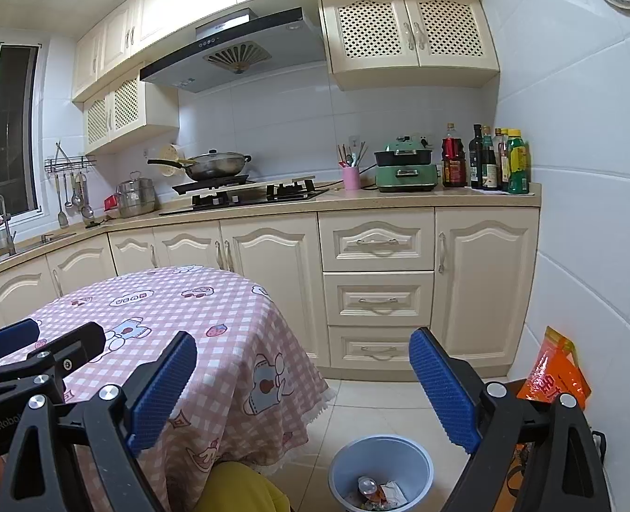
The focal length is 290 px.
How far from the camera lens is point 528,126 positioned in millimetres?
750

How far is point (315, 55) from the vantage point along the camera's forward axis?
1.229 meters

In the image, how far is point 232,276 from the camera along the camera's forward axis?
55.3 cm

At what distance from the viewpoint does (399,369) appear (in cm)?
110.2

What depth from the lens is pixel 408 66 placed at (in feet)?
3.154

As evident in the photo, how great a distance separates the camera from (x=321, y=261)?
3.412ft

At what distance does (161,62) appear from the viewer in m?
1.015

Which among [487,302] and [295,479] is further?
[487,302]

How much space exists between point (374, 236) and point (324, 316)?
1.213 ft

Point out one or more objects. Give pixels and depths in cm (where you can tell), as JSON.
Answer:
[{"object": "grey-blue bin", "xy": [379, 440], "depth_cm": 61.4}, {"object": "orange printed bag", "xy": [554, 372]}, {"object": "crushed bottle", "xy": [375, 491], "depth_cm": 58.5}, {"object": "round table", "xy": [171, 306], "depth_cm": 43.6}, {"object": "wok", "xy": [217, 164], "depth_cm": 129.9}]

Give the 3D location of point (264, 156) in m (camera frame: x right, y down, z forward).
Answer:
(-0.282, -0.559, 1.531)

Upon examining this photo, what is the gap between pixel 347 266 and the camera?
1020 mm

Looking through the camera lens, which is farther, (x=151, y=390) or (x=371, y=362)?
(x=371, y=362)

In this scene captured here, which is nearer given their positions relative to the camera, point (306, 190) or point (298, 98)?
point (306, 190)

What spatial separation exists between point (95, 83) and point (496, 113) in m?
2.348

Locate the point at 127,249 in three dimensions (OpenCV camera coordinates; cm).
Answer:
(-97.9, -3.1, 128.4)

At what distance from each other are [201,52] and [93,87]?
108.1cm

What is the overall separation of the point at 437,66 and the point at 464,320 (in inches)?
40.64
